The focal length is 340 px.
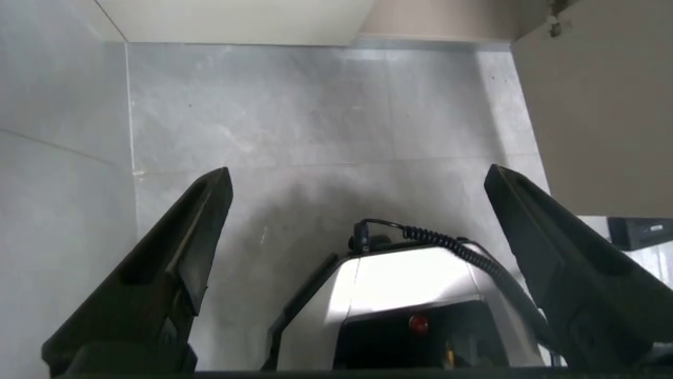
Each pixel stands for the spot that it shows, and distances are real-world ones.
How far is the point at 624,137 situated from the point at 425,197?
38.4 cm

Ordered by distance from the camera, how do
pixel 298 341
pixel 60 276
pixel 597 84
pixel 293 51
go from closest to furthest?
pixel 60 276 → pixel 298 341 → pixel 597 84 → pixel 293 51

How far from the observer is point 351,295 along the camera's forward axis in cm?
52.5

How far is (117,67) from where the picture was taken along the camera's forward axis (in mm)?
638

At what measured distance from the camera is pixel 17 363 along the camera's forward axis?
337 millimetres

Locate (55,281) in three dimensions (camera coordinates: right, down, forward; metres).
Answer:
(-0.333, 0.107, 0.405)

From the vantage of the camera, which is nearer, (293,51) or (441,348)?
(441,348)

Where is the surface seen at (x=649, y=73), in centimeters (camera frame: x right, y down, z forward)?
(49.7, -18.7, 53.5)

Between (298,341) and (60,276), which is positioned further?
(298,341)

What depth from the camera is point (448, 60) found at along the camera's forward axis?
86.1 centimetres

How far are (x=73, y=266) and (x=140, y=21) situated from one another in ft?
1.240

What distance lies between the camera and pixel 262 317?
727 millimetres

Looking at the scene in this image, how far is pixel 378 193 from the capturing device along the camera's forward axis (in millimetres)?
796

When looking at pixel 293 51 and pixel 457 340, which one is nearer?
pixel 457 340

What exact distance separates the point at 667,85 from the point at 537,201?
571 mm

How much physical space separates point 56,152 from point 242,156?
0.346 metres

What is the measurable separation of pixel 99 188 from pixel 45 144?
14.5 centimetres

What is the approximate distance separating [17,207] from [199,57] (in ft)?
1.582

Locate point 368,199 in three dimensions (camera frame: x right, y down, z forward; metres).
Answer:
(0.078, 0.017, 0.790)

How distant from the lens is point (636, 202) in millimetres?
593

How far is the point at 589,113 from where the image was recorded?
24.91 inches

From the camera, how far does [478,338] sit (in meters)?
0.574

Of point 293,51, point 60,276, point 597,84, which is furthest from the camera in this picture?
point 293,51
